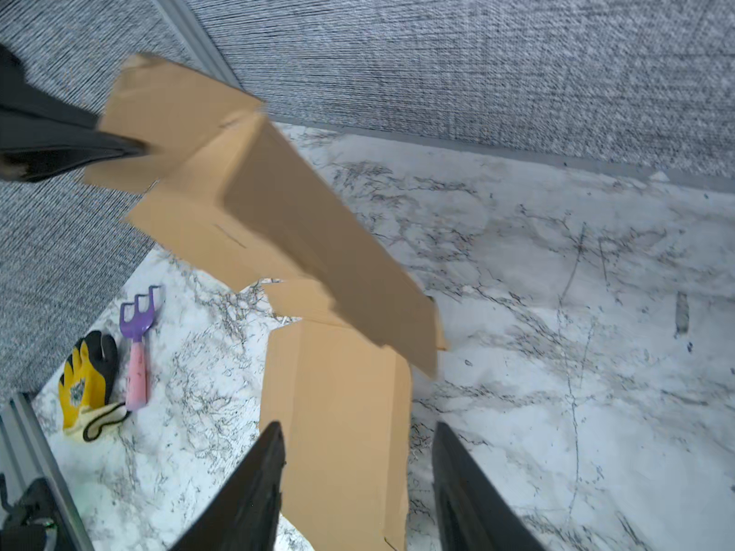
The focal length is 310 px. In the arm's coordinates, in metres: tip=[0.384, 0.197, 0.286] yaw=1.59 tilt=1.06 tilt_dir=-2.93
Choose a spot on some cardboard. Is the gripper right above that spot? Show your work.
Cardboard: pixel (336, 393)
Going straight down, the gripper lands at: (444, 460)
Error right in the image ~ -0.086 m
Error up in the image ~ 0.053 m
Image right, in the arm's axes = (cos(yaw), sin(yaw)) = (cos(1.59), sin(1.59)) = (-0.019, 1.000)
Image up, in the arm's axes = (-sin(yaw), cos(yaw)) = (-1.000, -0.019)
Move = error right * image right + error up * image up = -0.086 * (-0.019, 1.000) + 0.053 * (-1.000, -0.019) = (-0.051, -0.087) m
New position = tip + move = (0.384, 0.197) + (-0.051, -0.087) = (0.333, 0.110) m
Distance to move = sqrt((-0.051)**2 + (-0.087)**2) = 0.101 m
Lined up (within 0.02 m)? 0.101 >= 0.02, so no
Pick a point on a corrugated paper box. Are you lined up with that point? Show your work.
Corrugated paper box: pixel (345, 444)
Going straight down, the gripper lands at: (444, 460)
Error right in the image ~ -0.077 m
Error up in the image ~ 0.011 m
Image right, in the arm's axes = (cos(yaw), sin(yaw)) = (cos(1.59), sin(1.59)) = (-0.019, 1.000)
Image up, in the arm's axes = (-sin(yaw), cos(yaw)) = (-1.000, -0.019)
Move = error right * image right + error up * image up = -0.077 * (-0.019, 1.000) + 0.011 * (-1.000, -0.019) = (-0.010, -0.077) m
New position = tip + move = (0.384, 0.197) + (-0.010, -0.077) = (0.374, 0.120) m
Distance to move = sqrt((-0.010)**2 + (-0.077)**2) = 0.078 m
Lined up (within 0.02 m)? 0.078 >= 0.02, so no
